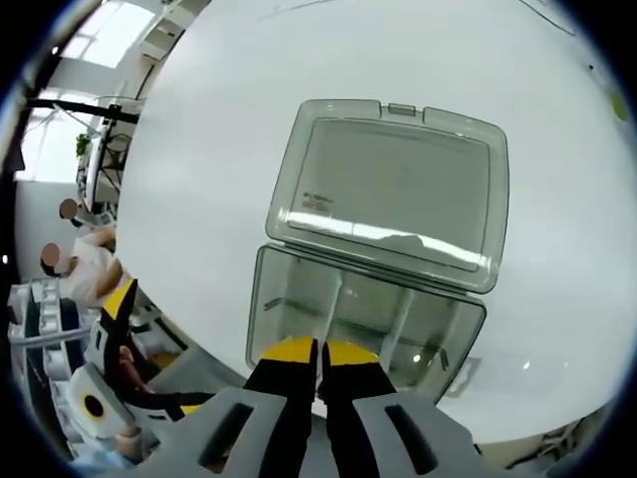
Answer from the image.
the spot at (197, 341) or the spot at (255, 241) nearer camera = The spot at (255, 241)
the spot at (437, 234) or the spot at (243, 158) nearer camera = The spot at (437, 234)
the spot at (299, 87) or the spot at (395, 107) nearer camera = The spot at (395, 107)
